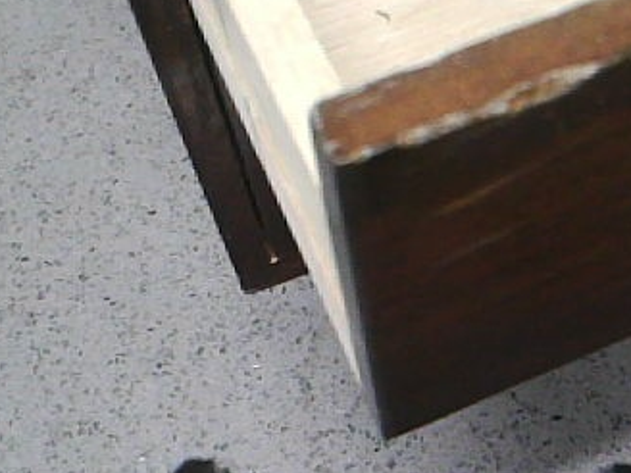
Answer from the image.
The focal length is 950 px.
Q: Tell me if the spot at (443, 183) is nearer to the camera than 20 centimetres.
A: yep
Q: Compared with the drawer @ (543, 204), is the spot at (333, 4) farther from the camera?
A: yep
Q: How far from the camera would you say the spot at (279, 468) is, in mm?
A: ~284 millimetres
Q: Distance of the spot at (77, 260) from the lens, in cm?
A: ~34.1 centimetres
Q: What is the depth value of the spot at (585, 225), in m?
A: ~0.125 metres
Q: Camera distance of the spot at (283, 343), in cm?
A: ~30.9 centimetres
